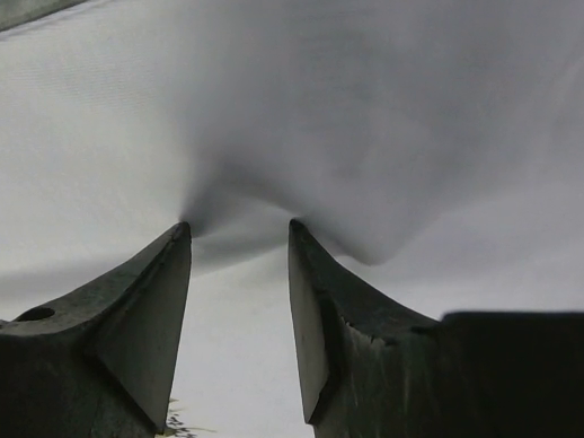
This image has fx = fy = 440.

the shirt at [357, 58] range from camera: 10.7 cm
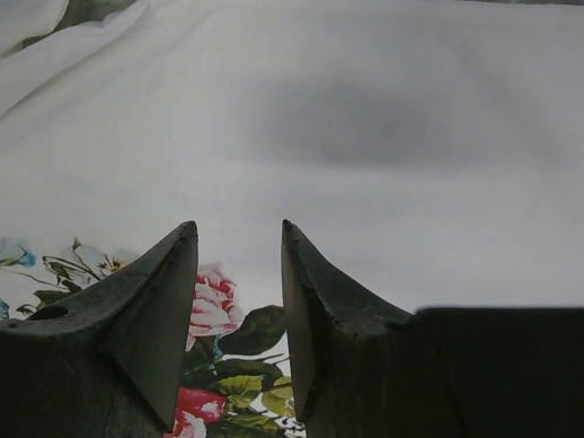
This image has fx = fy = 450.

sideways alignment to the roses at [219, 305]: left: 1.3 cm
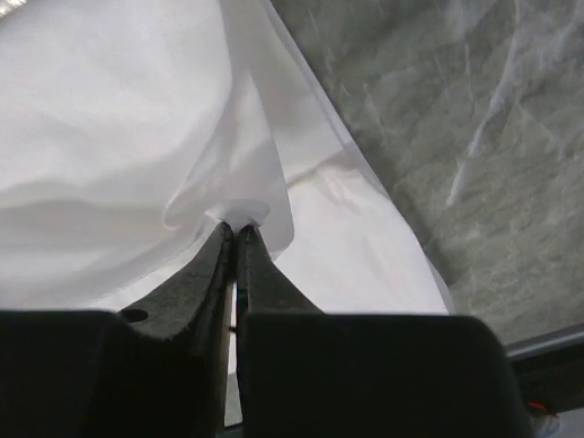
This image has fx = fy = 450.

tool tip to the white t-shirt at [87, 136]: 8.0 cm
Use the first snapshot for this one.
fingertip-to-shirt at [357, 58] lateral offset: right: 3.0 cm
